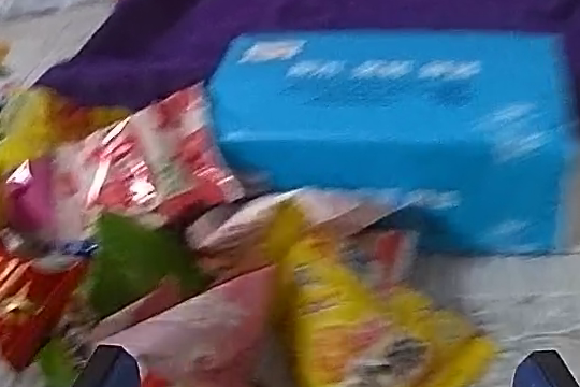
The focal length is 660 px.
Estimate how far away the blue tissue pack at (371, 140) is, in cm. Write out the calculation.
True size ≈ 14.0 cm
Edges: (217, 137), (578, 145)
Size in pixels = sqrt((578 - 217)^2 + (145 - 137)^2) = 361 px
Distance from the camera = focal length * true size / size in pixels = 660 * 14.0 / 361 = 25.6 cm
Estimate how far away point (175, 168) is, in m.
0.25
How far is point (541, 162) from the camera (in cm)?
23.7
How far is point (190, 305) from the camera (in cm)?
18.6
